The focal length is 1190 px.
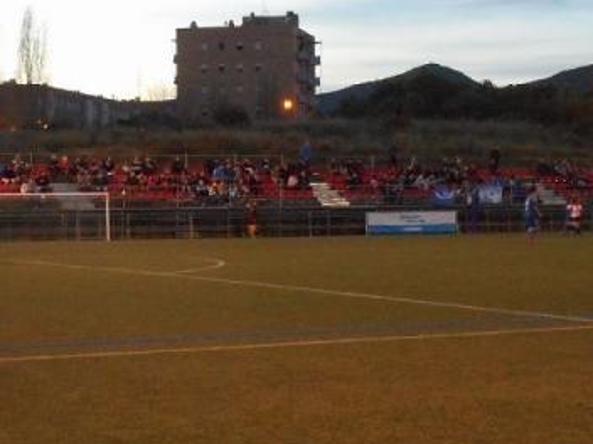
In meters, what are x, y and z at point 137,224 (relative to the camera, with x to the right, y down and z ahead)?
(-5.84, 0.09, 43.69)

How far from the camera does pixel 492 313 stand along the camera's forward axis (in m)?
16.1

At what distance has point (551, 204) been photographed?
49243 millimetres

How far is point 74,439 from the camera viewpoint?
8.17 metres

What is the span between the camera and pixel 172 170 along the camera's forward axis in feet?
161

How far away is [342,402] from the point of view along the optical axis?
9498 mm

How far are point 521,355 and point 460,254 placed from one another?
1891 centimetres

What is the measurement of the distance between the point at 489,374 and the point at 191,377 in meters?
2.73

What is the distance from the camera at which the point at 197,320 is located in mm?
15554

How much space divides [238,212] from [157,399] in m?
35.1

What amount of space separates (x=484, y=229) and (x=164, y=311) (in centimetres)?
3234

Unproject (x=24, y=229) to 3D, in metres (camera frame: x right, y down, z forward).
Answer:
(-9.57, 0.26, 42.02)

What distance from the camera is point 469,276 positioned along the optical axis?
23.0 meters

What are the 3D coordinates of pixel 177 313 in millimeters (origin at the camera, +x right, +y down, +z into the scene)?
(-1637, 1266, 16439)

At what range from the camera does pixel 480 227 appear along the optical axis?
156 ft

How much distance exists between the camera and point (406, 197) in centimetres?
4907

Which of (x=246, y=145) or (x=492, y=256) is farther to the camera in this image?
(x=246, y=145)

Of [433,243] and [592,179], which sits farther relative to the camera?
[592,179]

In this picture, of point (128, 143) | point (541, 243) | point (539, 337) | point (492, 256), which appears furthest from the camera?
point (128, 143)

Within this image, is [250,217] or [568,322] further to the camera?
[250,217]

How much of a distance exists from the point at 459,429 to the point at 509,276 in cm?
1488

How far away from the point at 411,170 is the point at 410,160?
260 inches

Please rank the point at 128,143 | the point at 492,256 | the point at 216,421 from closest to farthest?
the point at 216,421, the point at 492,256, the point at 128,143
